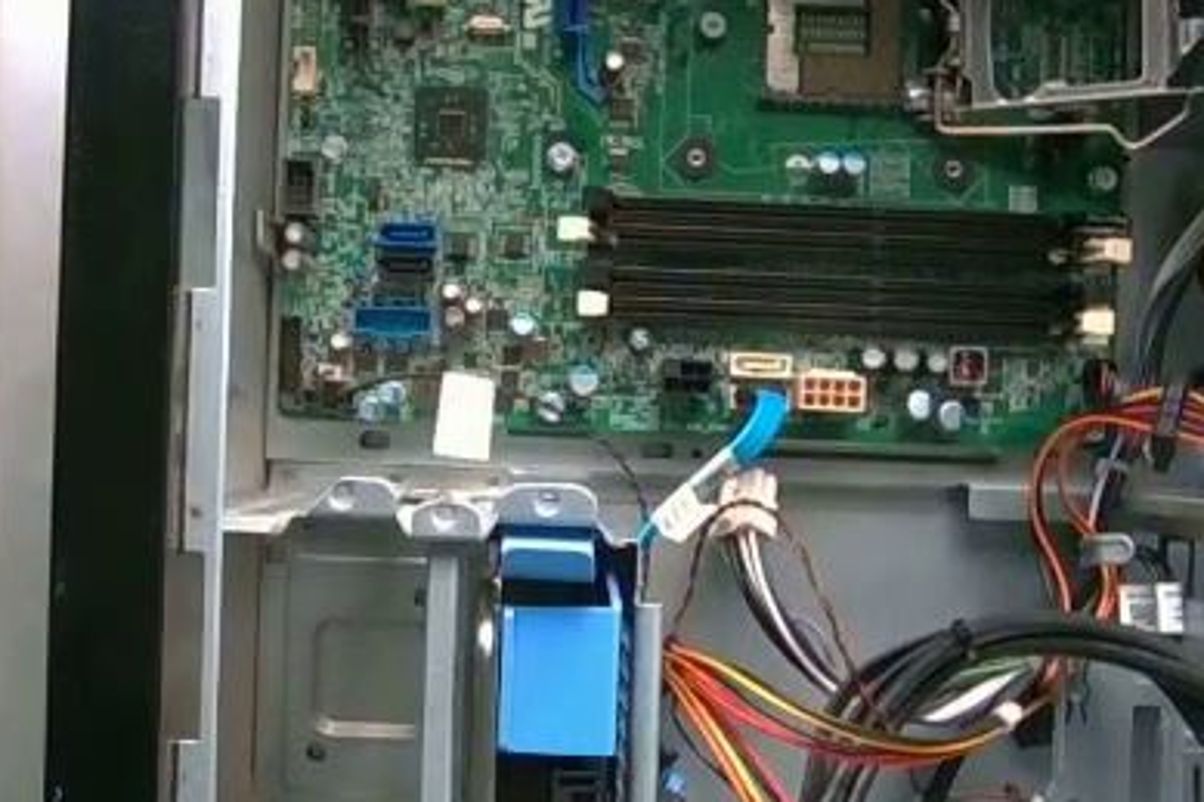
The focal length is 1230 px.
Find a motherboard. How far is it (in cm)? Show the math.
Pixel: (744, 32)
Edges: (288, 39), (1175, 78)
Size in pixels = √((1175 - 288)² + (78 - 39)²) = 888 px
Actual size ≈ 24.8 cm
Distance = focal length · actual size / size in pixels = 1230 · 24.8 / 888 = 34.4 cm
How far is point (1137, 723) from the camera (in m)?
0.316
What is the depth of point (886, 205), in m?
0.356
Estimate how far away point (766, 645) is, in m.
0.367
